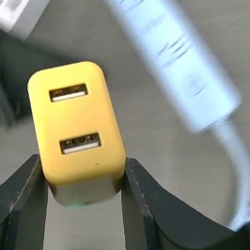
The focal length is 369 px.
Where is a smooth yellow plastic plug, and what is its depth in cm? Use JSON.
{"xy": [75, 133], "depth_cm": 11.3}
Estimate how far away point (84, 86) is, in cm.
11.9
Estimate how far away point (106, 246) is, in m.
0.352
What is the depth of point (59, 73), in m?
0.120
